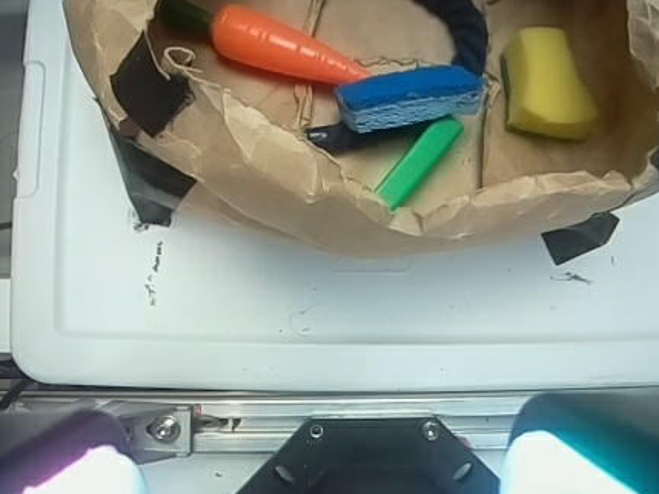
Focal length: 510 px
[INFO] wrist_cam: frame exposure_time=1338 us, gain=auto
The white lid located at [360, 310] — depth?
The camera is 0.283 m from the white lid located at [360, 310].

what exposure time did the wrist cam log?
The logged exposure time was 1338 us.

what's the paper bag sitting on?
A white plastic surface

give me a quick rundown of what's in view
A crumpled brown paper bag or liner, held with black tape, contains an orange carrot, a blue sponge, a yellow sponge, a green block and a dark rope-like item. It sits on a white plastic surface with some black scuff marks. A metal rail and parts of the gripper show along the bottom edge.

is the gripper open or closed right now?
Open

